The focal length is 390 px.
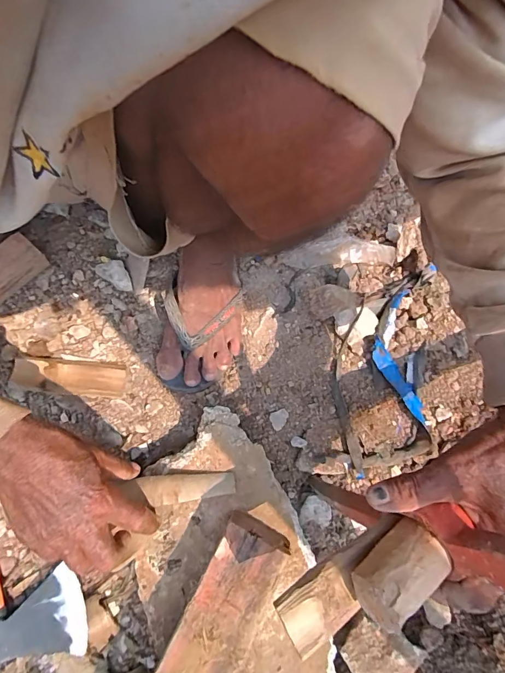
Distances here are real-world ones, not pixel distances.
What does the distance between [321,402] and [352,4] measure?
0.456 metres

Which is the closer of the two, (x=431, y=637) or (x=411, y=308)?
(x=431, y=637)

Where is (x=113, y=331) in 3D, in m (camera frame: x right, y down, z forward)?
(-0.188, -0.007, 0.527)

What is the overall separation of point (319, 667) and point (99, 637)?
0.231m

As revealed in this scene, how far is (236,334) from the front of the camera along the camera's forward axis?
520mm

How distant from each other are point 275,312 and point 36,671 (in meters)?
0.491

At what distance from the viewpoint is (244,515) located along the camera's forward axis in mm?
412

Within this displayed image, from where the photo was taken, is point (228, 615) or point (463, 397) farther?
point (463, 397)

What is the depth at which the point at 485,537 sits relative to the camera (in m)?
0.233

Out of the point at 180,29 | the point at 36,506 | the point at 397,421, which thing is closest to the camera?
the point at 180,29

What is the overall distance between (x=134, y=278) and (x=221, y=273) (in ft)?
0.467

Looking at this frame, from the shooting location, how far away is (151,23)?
8.9 centimetres

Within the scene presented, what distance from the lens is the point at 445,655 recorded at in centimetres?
39.7

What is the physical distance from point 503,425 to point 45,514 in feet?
1.135

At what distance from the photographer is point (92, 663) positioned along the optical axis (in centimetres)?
40.8

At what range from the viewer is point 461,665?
1.266 ft

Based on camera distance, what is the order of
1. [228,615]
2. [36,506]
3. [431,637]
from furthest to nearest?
[431,637], [228,615], [36,506]

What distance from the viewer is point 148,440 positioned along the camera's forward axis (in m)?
0.490

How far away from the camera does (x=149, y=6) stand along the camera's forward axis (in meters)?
0.088

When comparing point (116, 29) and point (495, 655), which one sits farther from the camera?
point (495, 655)

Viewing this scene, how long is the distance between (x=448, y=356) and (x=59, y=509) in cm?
49.1

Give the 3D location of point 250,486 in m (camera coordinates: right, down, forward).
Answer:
(-0.002, 0.162, 0.421)

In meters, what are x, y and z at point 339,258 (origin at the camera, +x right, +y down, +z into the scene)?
(0.127, -0.113, 0.566)
